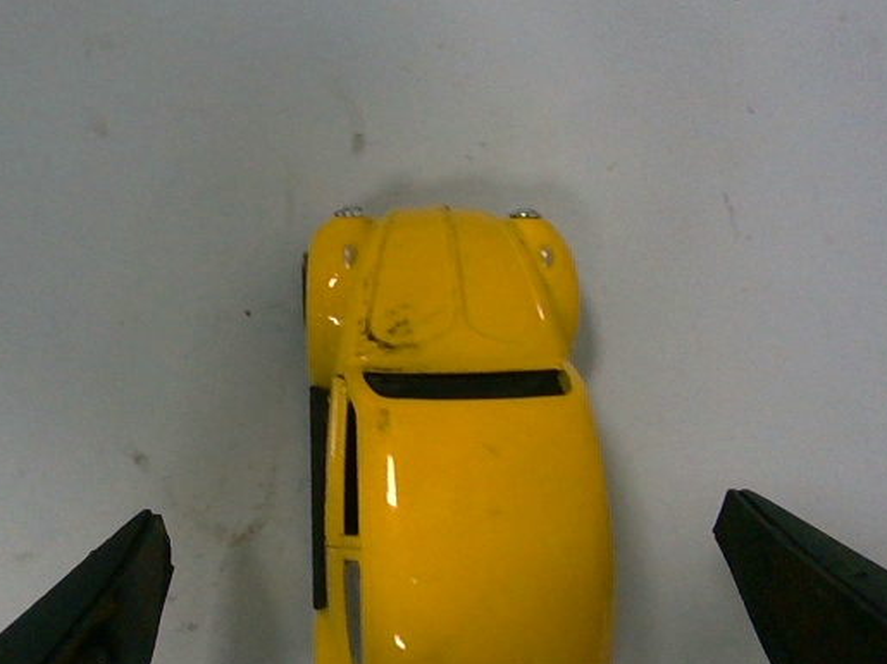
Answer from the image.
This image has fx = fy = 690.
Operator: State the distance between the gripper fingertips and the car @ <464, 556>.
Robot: About 1.5cm.
